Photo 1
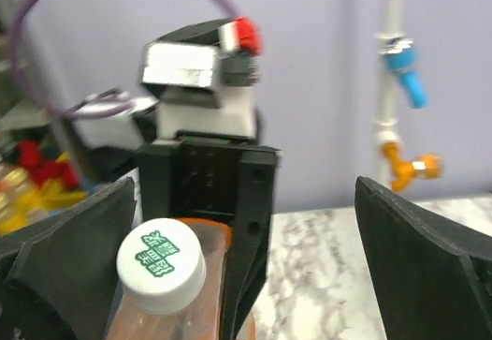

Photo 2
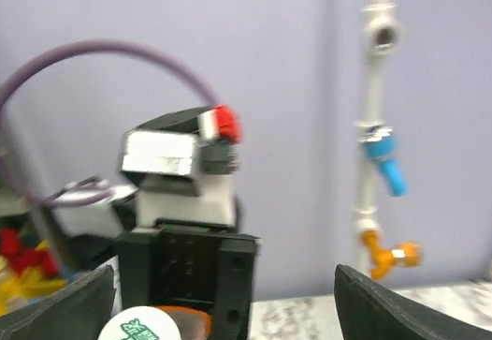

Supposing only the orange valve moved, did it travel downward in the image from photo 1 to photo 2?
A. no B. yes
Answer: B. yes
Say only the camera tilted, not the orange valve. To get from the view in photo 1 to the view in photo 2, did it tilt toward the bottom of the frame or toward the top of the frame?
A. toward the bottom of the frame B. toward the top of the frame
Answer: B. toward the top of the frame
